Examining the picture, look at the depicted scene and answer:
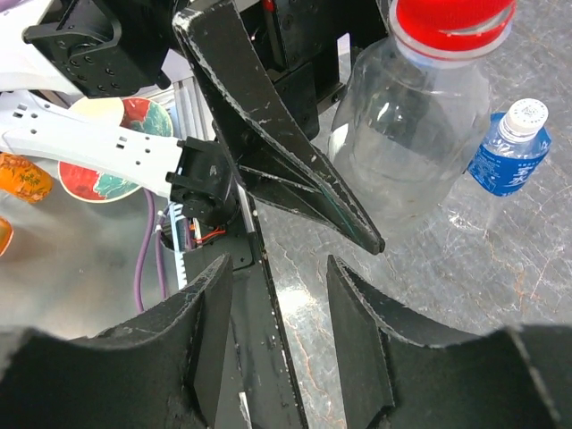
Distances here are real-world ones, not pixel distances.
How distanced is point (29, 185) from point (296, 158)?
0.623 m

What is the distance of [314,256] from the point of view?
496 millimetres

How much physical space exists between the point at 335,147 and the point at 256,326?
0.369 m

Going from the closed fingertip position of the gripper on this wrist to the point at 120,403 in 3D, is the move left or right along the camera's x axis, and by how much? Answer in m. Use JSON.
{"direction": "left", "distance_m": 0.024}

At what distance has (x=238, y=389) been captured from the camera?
0.439 metres

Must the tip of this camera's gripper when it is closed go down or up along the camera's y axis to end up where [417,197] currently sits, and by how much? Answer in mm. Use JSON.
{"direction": "up", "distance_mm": 28}

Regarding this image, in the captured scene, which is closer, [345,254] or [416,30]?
[416,30]

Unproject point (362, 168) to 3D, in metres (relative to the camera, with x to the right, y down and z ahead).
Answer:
(0.030, -0.018, 0.137)

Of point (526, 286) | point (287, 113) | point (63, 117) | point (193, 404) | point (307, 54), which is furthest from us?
point (526, 286)

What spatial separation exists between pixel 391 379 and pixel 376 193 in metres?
0.093

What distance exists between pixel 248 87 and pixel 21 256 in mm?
630

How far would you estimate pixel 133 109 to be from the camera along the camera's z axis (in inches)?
25.09

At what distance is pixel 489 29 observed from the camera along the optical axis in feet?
0.278

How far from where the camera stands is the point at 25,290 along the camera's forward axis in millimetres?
553

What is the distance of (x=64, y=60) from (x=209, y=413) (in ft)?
0.804

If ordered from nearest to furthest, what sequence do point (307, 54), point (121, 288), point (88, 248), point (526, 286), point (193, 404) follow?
1. point (193, 404)
2. point (307, 54)
3. point (526, 286)
4. point (121, 288)
5. point (88, 248)

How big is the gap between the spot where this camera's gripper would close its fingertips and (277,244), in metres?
0.365

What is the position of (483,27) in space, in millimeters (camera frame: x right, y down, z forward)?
(48, -46, 84)

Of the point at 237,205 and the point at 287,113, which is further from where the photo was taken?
the point at 237,205

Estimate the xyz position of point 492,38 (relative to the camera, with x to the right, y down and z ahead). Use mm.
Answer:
(53, -45, 88)

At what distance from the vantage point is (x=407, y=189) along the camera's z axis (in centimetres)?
13.9

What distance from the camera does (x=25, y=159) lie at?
582mm

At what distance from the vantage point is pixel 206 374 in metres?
0.097

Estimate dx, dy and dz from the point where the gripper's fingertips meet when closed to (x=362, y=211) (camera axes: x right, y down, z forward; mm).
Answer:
(36, -22, 4)

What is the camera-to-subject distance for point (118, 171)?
0.405 meters

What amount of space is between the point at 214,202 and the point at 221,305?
32.6 centimetres

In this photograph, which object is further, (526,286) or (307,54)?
(526,286)
